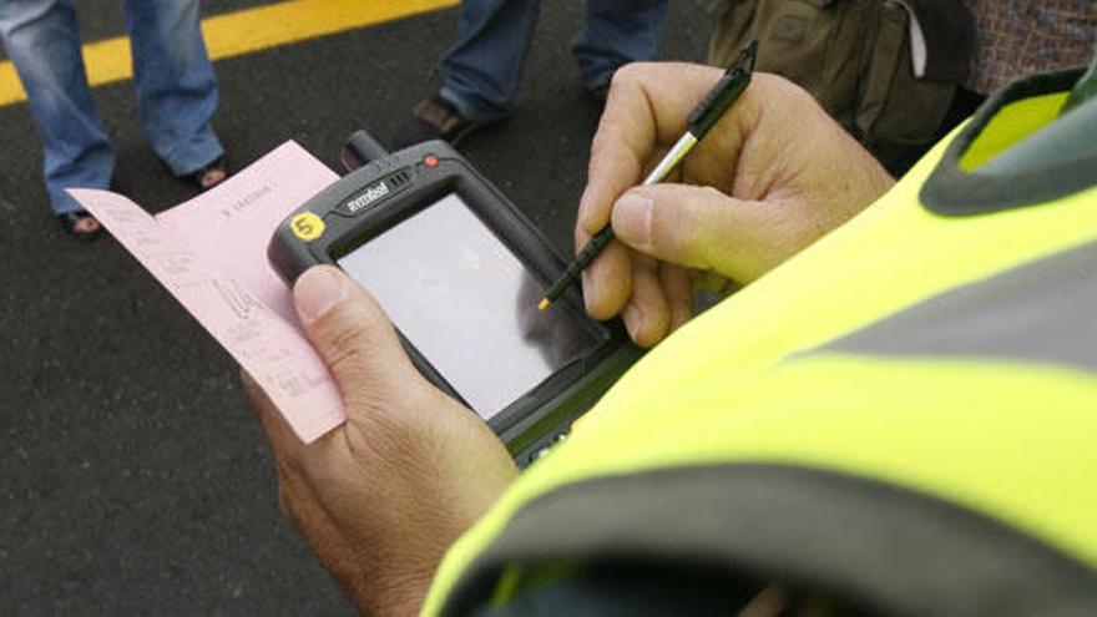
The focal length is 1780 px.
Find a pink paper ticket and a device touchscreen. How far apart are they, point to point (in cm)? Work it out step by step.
Pink paper ticket: pixel (238, 274), depth ≈ 72.8 cm
Device touchscreen: pixel (469, 306), depth ≈ 76.6 cm
Gap in the image plane ≈ 9.3 cm
Depth gap = 76.6 - 72.8 = 3.8 cm
Distance = √(gap in the image plane² + depth gap²) = √(9.3² + 3.8²) = 10.0 cm
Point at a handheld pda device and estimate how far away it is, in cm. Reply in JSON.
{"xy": [463, 291], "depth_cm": 77.0}
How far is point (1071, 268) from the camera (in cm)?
45.2
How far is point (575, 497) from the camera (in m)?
0.445
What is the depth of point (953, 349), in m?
0.442
